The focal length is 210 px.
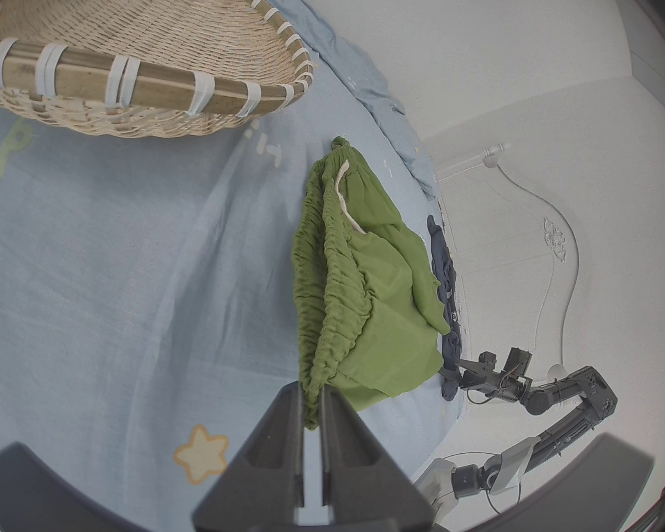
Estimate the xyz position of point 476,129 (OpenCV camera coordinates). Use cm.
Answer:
(112.7, -104.4, 131.3)

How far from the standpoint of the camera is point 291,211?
19.2 centimetres

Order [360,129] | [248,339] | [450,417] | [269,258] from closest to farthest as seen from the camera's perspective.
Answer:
[248,339] → [269,258] → [360,129] → [450,417]

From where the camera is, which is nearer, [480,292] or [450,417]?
[450,417]

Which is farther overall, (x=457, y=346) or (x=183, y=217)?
(x=457, y=346)

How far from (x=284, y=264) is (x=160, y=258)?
0.308 ft

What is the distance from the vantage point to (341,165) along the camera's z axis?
0.226m

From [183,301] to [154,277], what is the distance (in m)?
0.021

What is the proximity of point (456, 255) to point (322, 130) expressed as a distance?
3.424ft

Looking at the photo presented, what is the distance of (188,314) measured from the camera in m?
0.102

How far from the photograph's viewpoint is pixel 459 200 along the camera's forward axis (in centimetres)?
116.3

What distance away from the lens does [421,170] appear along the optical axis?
806mm

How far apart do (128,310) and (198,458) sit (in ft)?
0.302

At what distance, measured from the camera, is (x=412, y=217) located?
1.890 feet

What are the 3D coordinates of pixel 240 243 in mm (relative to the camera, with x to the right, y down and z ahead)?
(-64, -17, 141)

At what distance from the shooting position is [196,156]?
0.124 meters

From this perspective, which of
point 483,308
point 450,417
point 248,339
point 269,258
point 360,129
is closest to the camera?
point 248,339

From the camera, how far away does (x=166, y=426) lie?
0.237 ft

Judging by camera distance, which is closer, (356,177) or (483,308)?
(356,177)

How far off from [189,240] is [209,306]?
1.66 inches

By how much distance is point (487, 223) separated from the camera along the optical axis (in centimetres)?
100.2

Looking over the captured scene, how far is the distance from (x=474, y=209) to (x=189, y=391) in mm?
1388

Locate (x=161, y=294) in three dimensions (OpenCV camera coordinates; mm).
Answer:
(-92, 14, 92)
